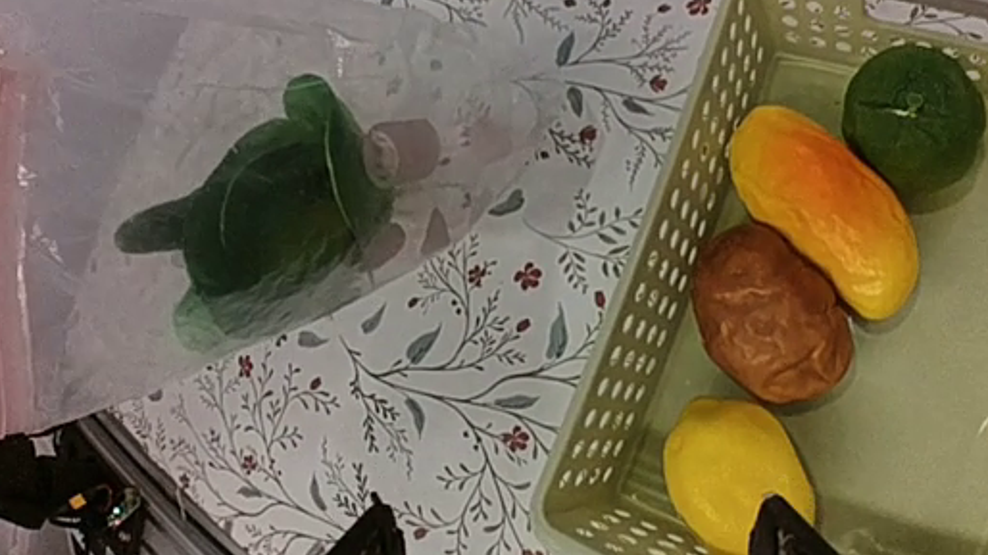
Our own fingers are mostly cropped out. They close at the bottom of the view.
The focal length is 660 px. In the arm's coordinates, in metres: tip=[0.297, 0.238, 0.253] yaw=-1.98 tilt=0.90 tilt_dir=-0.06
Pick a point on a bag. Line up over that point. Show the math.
Bag: pixel (198, 162)
Where the gripper would land: (748, 472)
Gap right in the picture ≈ -0.121 m
Gap up in the picture ≈ 0.093 m
Picture right, in the arm's axes = (cos(yaw), sin(yaw)) = (cos(-1.98), sin(-1.98)) = (-0.398, -0.917)
Picture up, in the arm's axes = (-sin(yaw), cos(yaw)) = (0.917, -0.398)
Move = gap right × picture right + gap up × picture up = -0.121 × (-0.398, -0.917) + 0.093 × (0.917, -0.398) = (0.133, 0.074) m
New position = tip + move = (0.297, 0.238) + (0.133, 0.074) = (0.430, 0.312) m
Distance to move = √(0.133² + 0.074²) = 0.152 m
Lined up before the move (within 0.02 m)? 0.152 ≥ 0.02, so no
